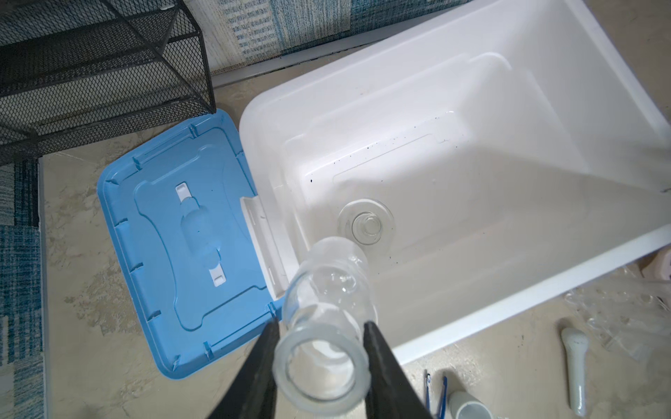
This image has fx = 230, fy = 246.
Q: Could you estimate how far the white bin at pixel (363, 109) is from the camera, in centimeters? Just the number.
A: 28.1
Q: Looking at this photo, what's the depth of the flask at pixel (367, 222), in centimeters? Just the number.
A: 36.1
Q: Roughly how far is the flask at pixel (367, 222) from the white bin at pixel (363, 109) in the actual scene, in centimeters? Just the number.
A: 15.7
